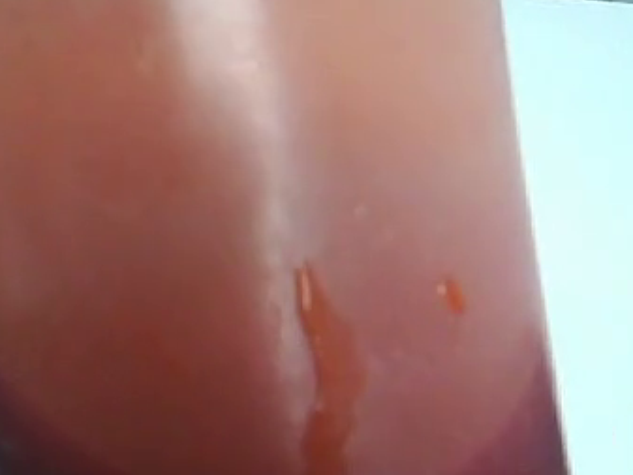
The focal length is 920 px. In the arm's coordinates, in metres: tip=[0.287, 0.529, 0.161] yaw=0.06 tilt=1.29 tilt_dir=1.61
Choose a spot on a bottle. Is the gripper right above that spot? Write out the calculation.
Bottle: at (211, 27)
Where the gripper would land: (262, 426)
Offset right in the image ≈ -0.010 m
Offset up in the image ≈ -0.005 m, ignoring height (the point only appears above the landing spot because of the viewpoint)
Image right, in the arm's axes = (cos(yaw), sin(yaw)) = (cos(0.06), sin(0.06)) = (0.998, 0.060)
Image up, in the arm's axes = (-sin(yaw), cos(yaw)) = (-0.060, 0.998)
Move = offset right × image right + offset up × image up = -0.010 × (0.998, 0.060) + (-0.005) × (-0.060, 0.998) = (-0.010, -0.006) m
New position = tip + move = (0.287, 0.529) + (-0.010, -0.006) = (0.277, 0.523) m
Distance to move = √((-0.010)² + (-0.006)²) = 0.012 m
Lined up (within 0.02 m)? 0.012 < 0.02, so yes
